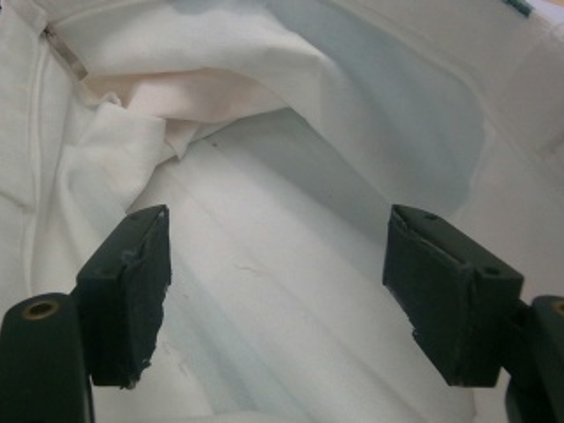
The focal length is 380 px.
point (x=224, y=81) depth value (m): 0.23
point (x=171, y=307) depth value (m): 0.20
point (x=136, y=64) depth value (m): 0.22
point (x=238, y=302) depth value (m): 0.20
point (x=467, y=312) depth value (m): 0.07
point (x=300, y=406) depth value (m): 0.17
